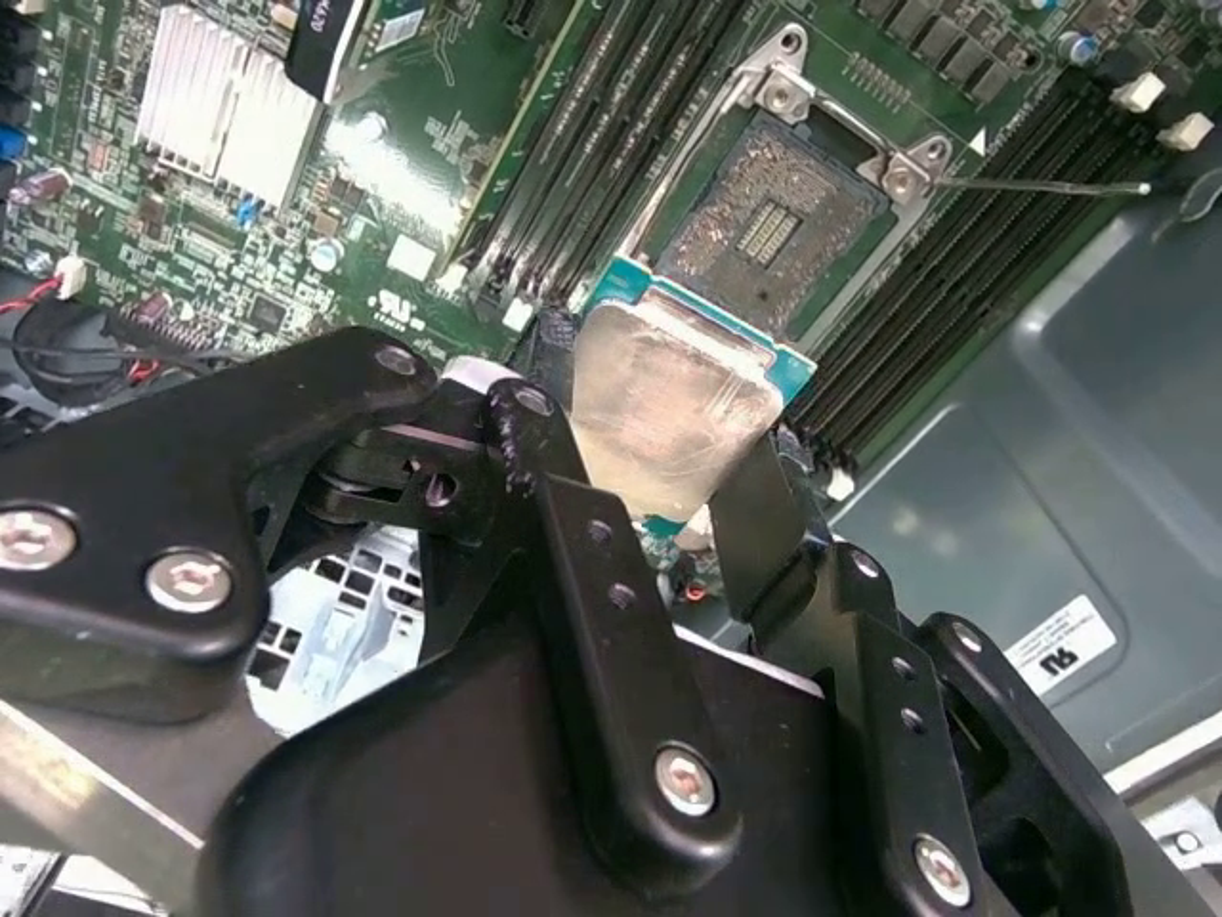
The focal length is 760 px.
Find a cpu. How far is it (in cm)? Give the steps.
Position in the image: (673, 390)
Opposite edges: (574, 350), (743, 451)
Size in pixels = √((743 - 574)² + (451 - 350)²) = 197 px
Real size ≈ 3.9 cm
Depth = focal length · real size / size in pixels = 760 · 3.9 / 197 = 15.0 cm
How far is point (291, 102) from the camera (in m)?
0.21
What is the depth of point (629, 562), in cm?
8.5
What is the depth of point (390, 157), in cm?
23.2
